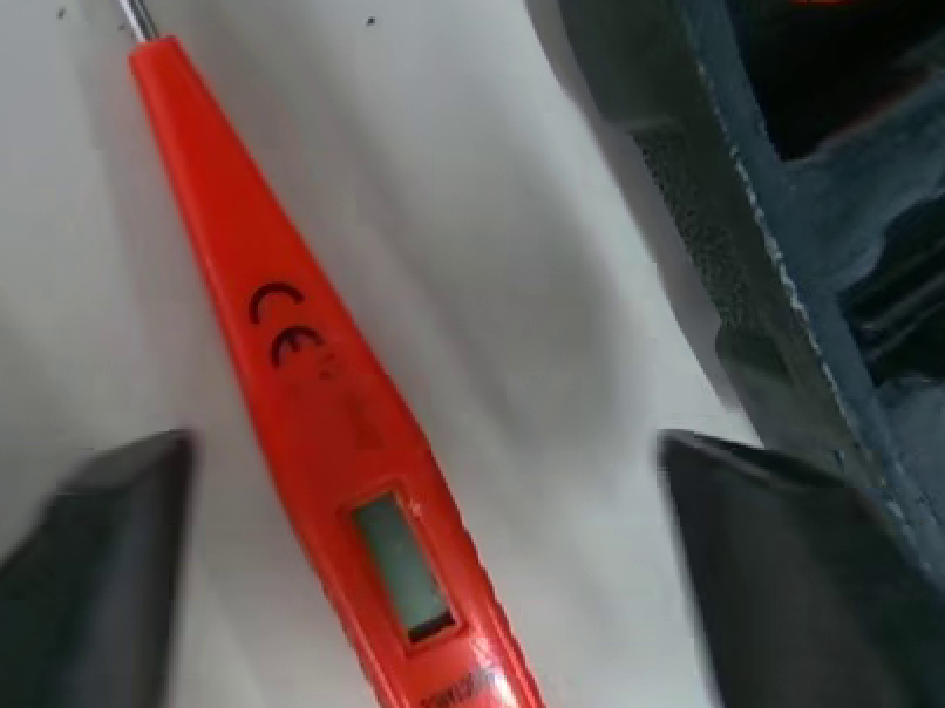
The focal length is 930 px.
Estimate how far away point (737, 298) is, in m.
0.10
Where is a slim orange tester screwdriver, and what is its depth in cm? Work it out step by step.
Location: (364, 493)
Opposite edges: (250, 407), (371, 350)
Apparent size = √((371 − 250)² + (407 − 350)²) = 134 px
Actual size ≈ 1.5 cm
Distance from the camera = focal length × actual size ÷ apparent size = 930 × 1.5 ÷ 134 = 10.4 cm
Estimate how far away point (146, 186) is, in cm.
9.8
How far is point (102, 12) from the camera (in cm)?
9.5
